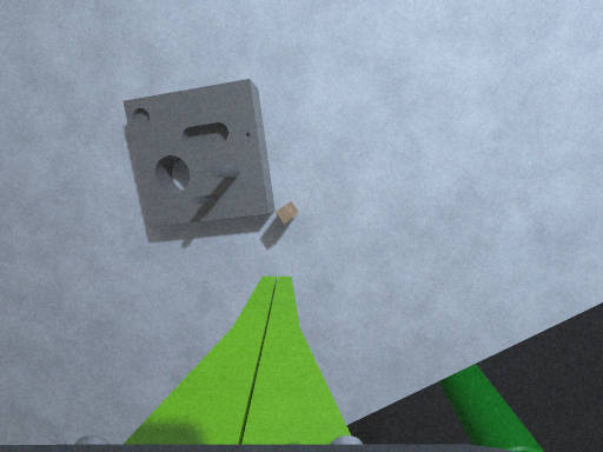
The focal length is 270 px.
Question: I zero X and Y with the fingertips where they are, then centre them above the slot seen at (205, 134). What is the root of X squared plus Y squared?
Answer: 17 centimeters

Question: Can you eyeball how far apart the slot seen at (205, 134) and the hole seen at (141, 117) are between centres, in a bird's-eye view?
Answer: 9 centimeters

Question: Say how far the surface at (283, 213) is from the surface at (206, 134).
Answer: 15 centimeters

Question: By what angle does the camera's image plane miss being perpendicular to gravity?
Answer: 12 deg

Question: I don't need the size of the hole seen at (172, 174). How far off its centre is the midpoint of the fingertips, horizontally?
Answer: 19 centimeters

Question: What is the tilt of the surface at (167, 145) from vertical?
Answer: 90 deg

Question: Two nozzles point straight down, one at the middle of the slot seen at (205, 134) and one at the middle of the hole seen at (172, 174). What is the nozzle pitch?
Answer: 7 centimeters

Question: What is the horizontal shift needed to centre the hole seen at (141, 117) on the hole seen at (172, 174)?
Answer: 8 centimeters

